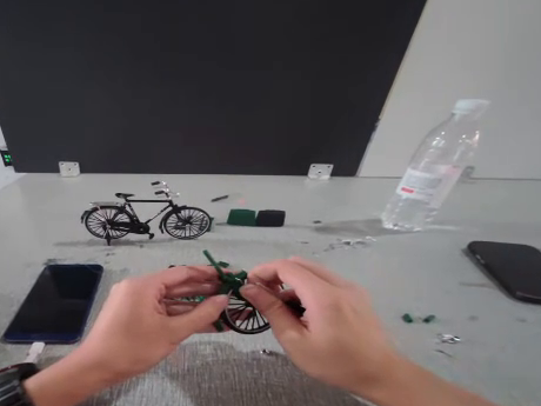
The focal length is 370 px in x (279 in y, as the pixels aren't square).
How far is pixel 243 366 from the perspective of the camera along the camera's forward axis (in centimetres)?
29.1

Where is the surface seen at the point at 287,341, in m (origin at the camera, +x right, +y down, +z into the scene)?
(0.014, 0.122, 0.240)

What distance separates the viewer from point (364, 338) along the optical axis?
24.1cm

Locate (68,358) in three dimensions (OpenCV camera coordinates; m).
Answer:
(-0.123, 0.129, 0.189)

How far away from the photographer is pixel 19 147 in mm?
748

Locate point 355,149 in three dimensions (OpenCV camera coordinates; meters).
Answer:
(0.164, -0.137, 0.918)

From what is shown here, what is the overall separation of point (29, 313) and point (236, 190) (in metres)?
0.539

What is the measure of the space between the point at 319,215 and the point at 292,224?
0.074 m

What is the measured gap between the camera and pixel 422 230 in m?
0.659

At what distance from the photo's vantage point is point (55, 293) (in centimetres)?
33.7

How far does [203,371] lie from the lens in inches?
10.86

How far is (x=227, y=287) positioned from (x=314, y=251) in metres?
0.277

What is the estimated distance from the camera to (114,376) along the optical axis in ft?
0.628

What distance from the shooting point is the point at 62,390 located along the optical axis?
176mm

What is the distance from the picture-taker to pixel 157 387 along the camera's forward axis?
24.9 centimetres
